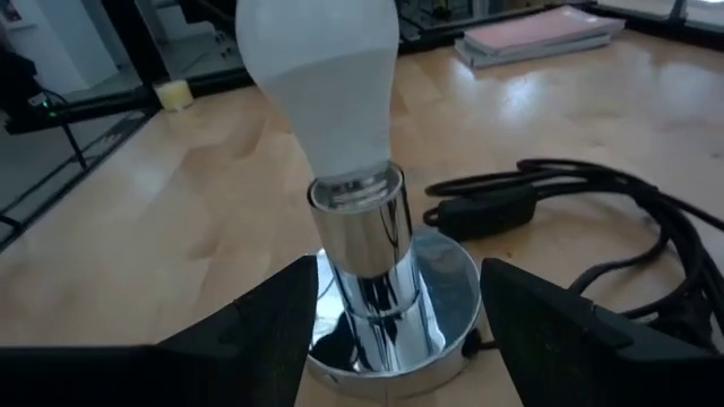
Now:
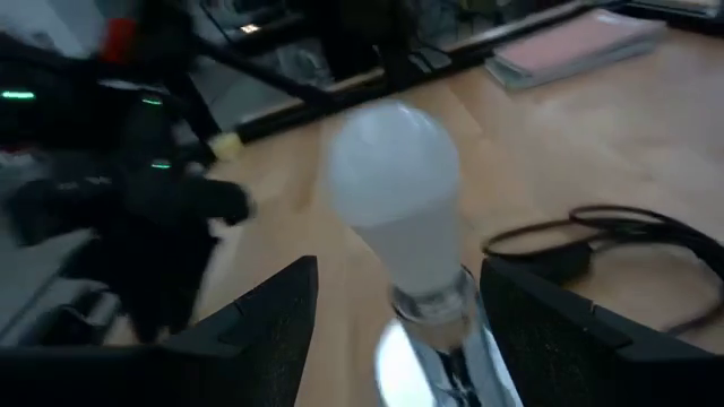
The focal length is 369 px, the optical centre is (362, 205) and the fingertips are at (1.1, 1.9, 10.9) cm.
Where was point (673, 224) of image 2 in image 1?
[619, 173]
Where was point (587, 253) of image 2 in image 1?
[534, 200]
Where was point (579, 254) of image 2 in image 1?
[525, 200]
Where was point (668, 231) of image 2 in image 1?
[613, 178]
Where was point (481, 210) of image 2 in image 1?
[431, 162]
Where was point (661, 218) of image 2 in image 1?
[608, 171]
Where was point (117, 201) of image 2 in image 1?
out of view
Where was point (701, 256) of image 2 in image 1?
[644, 205]
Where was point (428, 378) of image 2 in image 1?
[343, 295]
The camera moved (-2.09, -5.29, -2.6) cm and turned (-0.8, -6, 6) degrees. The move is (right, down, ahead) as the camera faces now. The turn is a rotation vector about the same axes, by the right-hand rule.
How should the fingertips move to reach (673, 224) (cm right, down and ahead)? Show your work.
In image 1: (619, 173)
Lens distortion: small
Without the rotation = (619, 173) rotated by (0.8, 6, -6) degrees = (676, 134)
Shift in y = 134 - 224 = -90 px
Pixels from centre = 134 - 205 = -71 px
Depth = (focal length × move down - pixels from centre × move ahead) / shift = (369 × (-5.29) - (-71) × (-2.6)) / (-90) = (-1952.01 - 184.6) / (-90) = -2136.61 / (-90) = 23.7 cm
Right of the camera ≈ 20.3 cm
Down from the camera ≈ 1.3 cm
Offset = (right, down, depth) - fingertips = (20.3, 1.3, 23.7) - (1.1, 1.9, 10.9) = (19.2, -0.6, 12.8) cm
Would the fingertips close on that exact spot? no
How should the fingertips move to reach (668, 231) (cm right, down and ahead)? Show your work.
In image 1: (613, 178)
Lens distortion: small
Without the rotation = (613, 178) rotated by (0.8, 6, -6) degrees = (670, 140)
Shift in y = 140 - 231 = -91 px
Pixels from centre = 140 - 205 = -65 px
Depth = (focal length × move down - pixels from centre × move ahead) / shift = (369 × (-5.29) - (-65) × (-2.6)) / (-91) = (-1952.01 - 169) / (-91) = -2121.01 / (-91) = 23.3 cm
Right of the camera ≈ 19.6 cm
Down from the camera ≈ 1.7 cm
Offset = (right, down, depth) - fingertips = (19.6, 1.7, 23.3) - (1.1, 1.9, 10.9) = (18.5, -0.2, 12.4) cm
Would the fingertips close on that exact spot? no
